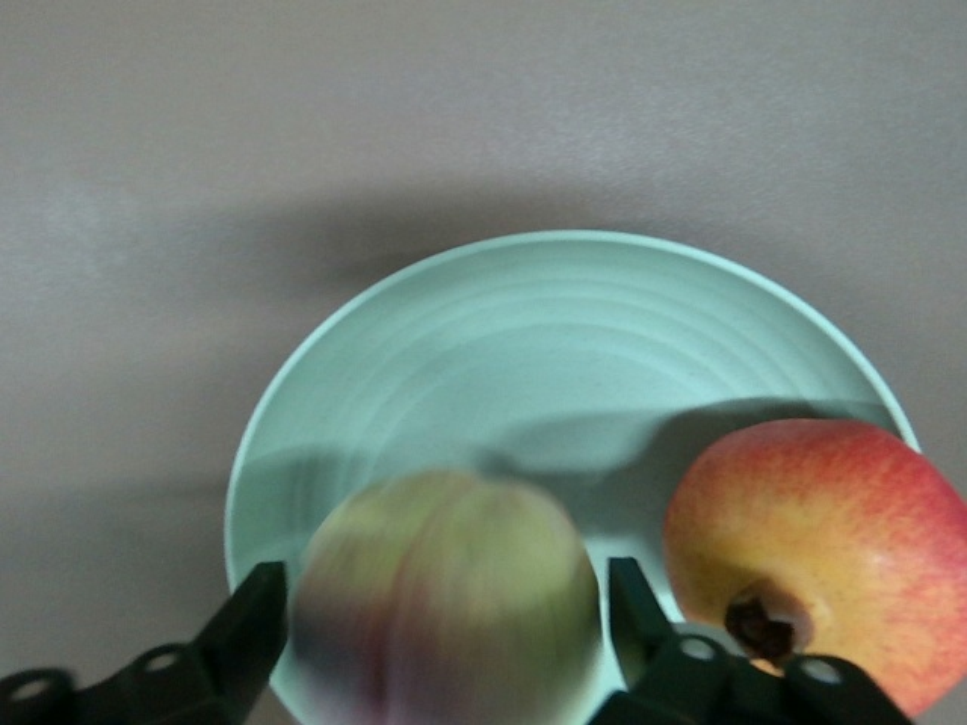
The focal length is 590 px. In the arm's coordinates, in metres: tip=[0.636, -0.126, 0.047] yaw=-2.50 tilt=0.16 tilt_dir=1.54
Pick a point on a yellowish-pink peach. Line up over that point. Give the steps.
Yellowish-pink peach: at (446, 604)
Going straight down, the gripper lands at: (469, 498)
Offset right in the picture ≈ 0.008 m (as if seen from straight overhead; perspective puts the point's pixel left of the landing spot)
Offset up in the picture ≈ 0.025 m (as if seen from straight overhead; perspective puts the point's pixel below the landing spot)
Picture right, in the arm's axes = (cos(yaw), sin(yaw)) = (cos(-2.50), sin(-2.50)) = (-0.801, -0.598)
Picture up, in the arm's axes = (-sin(yaw), cos(yaw)) = (0.598, -0.801)
Move = offset right * picture right + offset up * picture up = 0.008 * (-0.801, -0.598) + 0.025 * (0.598, -0.801) = (0.009, -0.025) m
Goal = tip + move = (0.636, -0.126) + (0.009, -0.025) = (0.645, -0.151) m
Distance to move = sqrt(0.009^2 + (-0.025)^2) = 0.027 m
Lined up already (within 0.02 m)? 0.027 >= 0.02, so no
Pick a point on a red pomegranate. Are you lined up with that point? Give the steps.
Red pomegranate: at (831, 529)
Going straight down, the gripper lands at: (469, 498)
Offset right in the picture ≈ 0.089 m
Offset up in the picture ≈ 0.031 m (as if seen from straight overhead; perspective puts the point's pixel below the landing spot)
Picture right, in the arm's axes = (cos(yaw), sin(yaw)) = (cos(-2.50), sin(-2.50)) = (-0.801, -0.598)
Picture up, in the arm's axes = (-sin(yaw), cos(yaw)) = (0.598, -0.801)
Move = offset right * picture right + offset up * picture up = 0.089 * (-0.801, -0.598) + 0.031 * (0.598, -0.801) = (-0.053, -0.078) m
Goal = tip + move = (0.636, -0.126) + (-0.053, -0.078) = (0.583, -0.204) m
Distance to move = sqrt((-0.053)^2 + (-0.078)^2) = 0.094 m
Lined up (within 0.02 m)? 0.094 >= 0.02, so no
